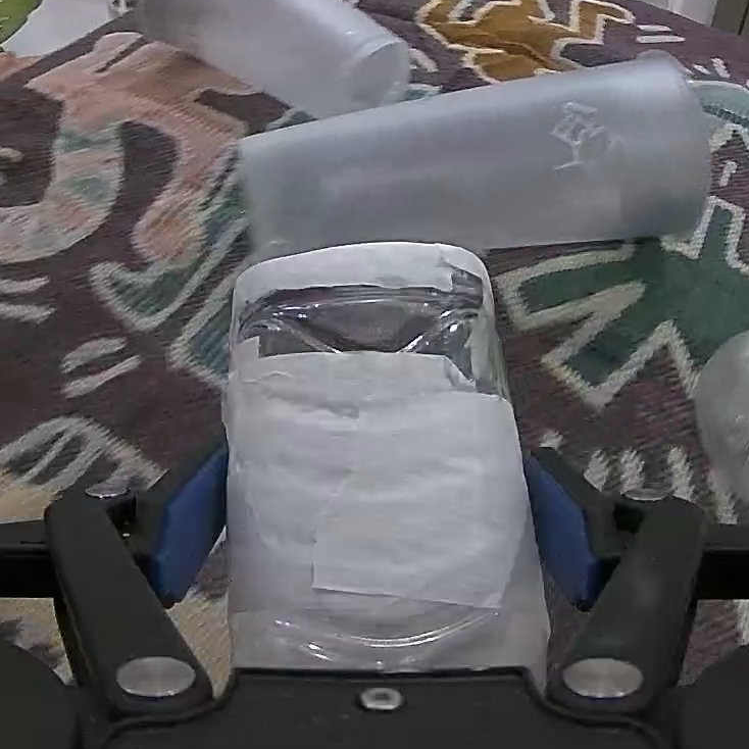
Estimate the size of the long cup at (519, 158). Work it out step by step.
Actual span ≈ 18.3 cm
Edges: (243, 190), (707, 138)
Span in pixels = √((707 − 243)² + (190 − 138)²) = 467 px
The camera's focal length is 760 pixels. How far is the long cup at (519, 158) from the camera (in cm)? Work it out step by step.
Distance = focal length × actual span ÷ span in pixels = 760 × 18.3 ÷ 467 = 29.8 cm
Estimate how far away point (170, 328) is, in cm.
29.3
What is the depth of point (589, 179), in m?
0.289
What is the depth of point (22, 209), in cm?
34.0
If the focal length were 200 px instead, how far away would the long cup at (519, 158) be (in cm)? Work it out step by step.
Distance = focal length × actual span ÷ span in pixels = 200 × 18.3 ÷ 467 = 7.8 cm
